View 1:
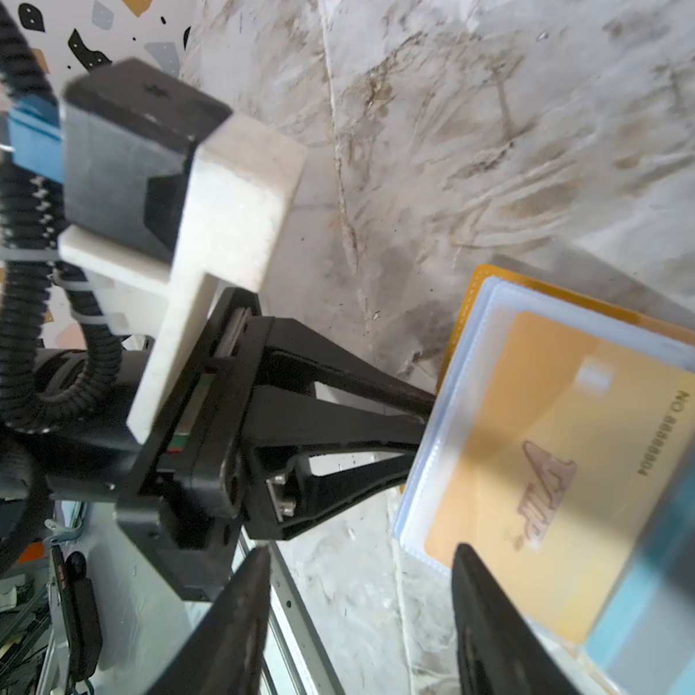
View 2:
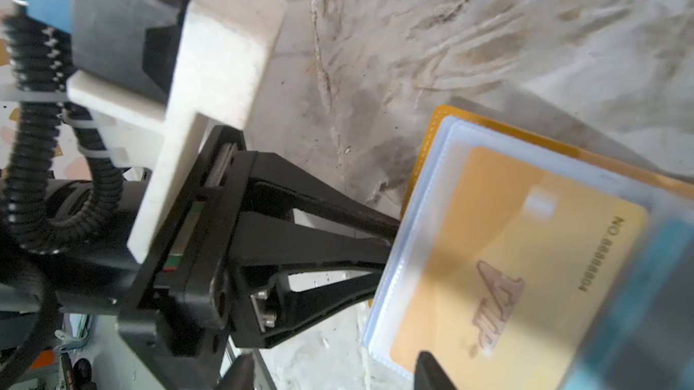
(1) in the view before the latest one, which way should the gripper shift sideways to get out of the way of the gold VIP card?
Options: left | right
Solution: left
